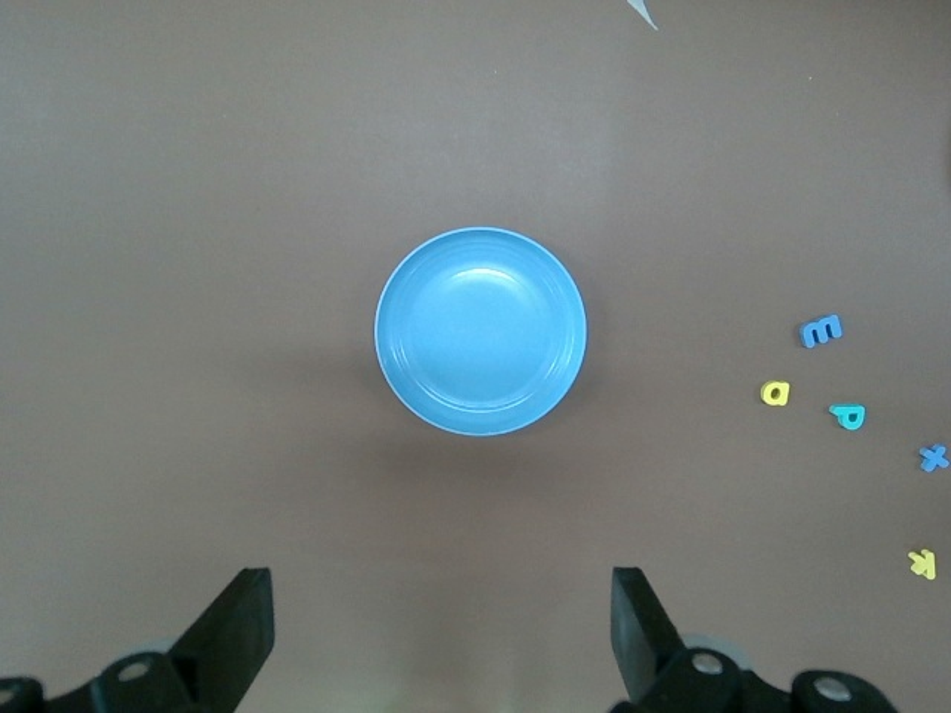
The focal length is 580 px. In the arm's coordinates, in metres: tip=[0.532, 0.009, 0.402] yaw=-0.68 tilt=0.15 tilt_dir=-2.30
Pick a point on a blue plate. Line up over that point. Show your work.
Blue plate: at (480, 312)
Where the gripper would land: (472, 331)
Gap right in the picture: about 0.009 m
Gap up in the picture: about 0.018 m
Picture right, in the arm's axes = (cos(yaw), sin(yaw)) = (cos(-0.68), sin(-0.68)) = (0.778, -0.629)
Picture up, in the arm's axes = (-sin(yaw), cos(yaw)) = (0.629, 0.778)
Move = gap right * picture right + gap up * picture up = 0.009 * (0.778, -0.629) + 0.018 * (0.629, 0.778) = (0.018, 0.008) m
Target = tip + move = (0.532, 0.009) + (0.018, 0.008) = (0.550, 0.017) m
Length of the move = sqrt(0.018^2 + 0.008^2) = 0.01970 m
Already lined up (within 0.02 m)? 0.01970 < 0.02, so yes
